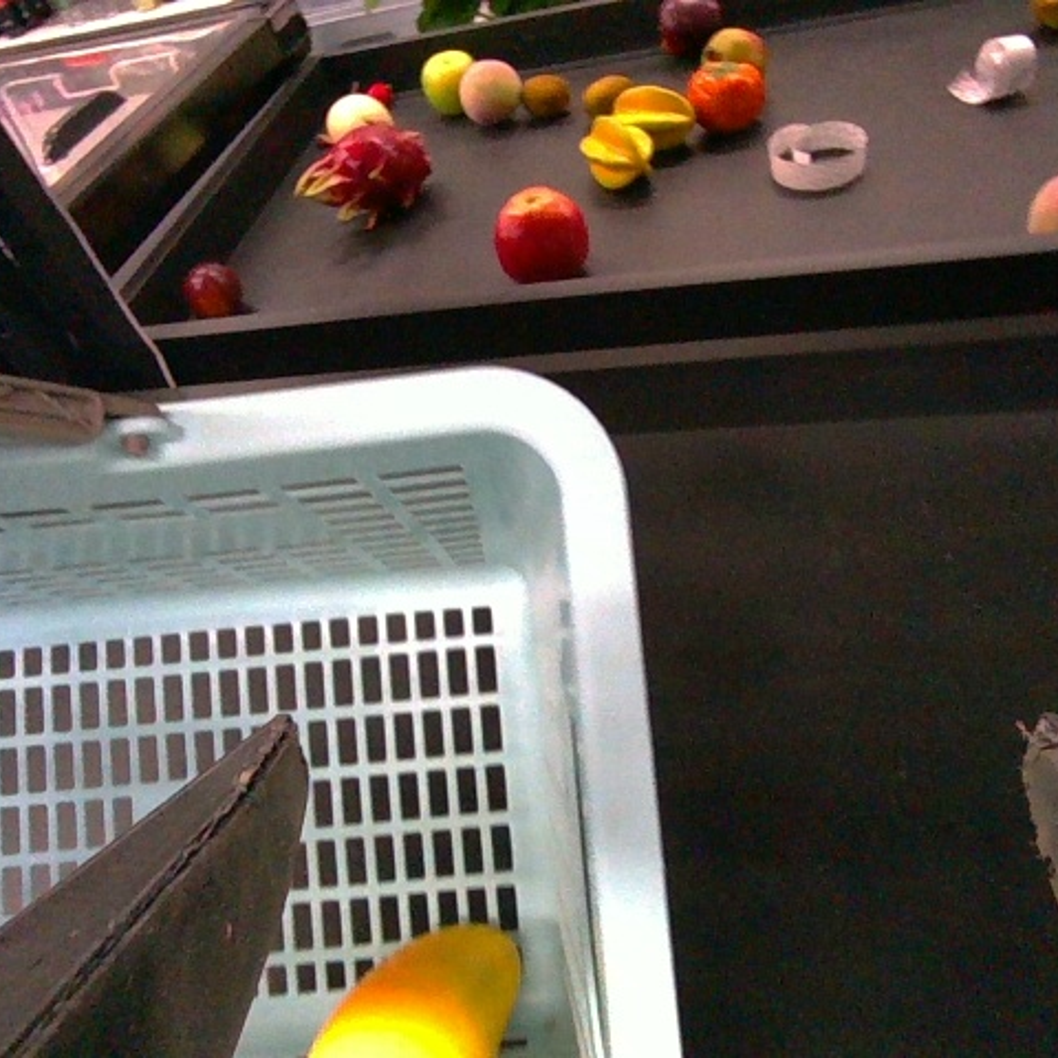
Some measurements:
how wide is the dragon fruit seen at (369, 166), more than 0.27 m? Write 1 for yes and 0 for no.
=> 0
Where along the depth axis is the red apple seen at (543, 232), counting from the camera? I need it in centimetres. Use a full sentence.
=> From where the picture was taken, the red apple seen at (543, 232) is about 86.1 cm away.
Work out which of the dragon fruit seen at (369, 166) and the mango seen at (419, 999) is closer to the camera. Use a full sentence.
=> When the dragon fruit seen at (369, 166) and the mango seen at (419, 999) are compared by distance to the camera, the closer is the mango.
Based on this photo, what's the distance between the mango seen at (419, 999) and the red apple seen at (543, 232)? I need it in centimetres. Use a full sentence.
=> The actual distance between the mango seen at (419, 999) and the red apple seen at (543, 232) is close to 71.5 cm.
